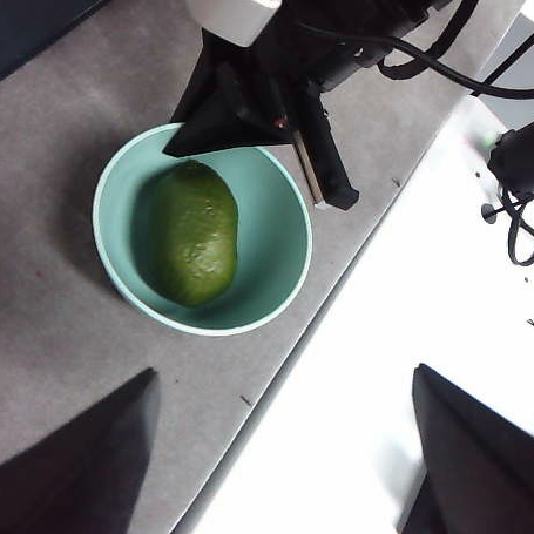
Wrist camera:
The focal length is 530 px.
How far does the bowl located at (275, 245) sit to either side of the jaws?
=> Left 0.9 centimeters
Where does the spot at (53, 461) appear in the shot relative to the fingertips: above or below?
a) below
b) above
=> a
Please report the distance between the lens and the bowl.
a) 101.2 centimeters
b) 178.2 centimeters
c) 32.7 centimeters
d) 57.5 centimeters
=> c
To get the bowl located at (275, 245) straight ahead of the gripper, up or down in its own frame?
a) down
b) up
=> a
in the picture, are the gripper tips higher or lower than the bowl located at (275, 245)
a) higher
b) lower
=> b
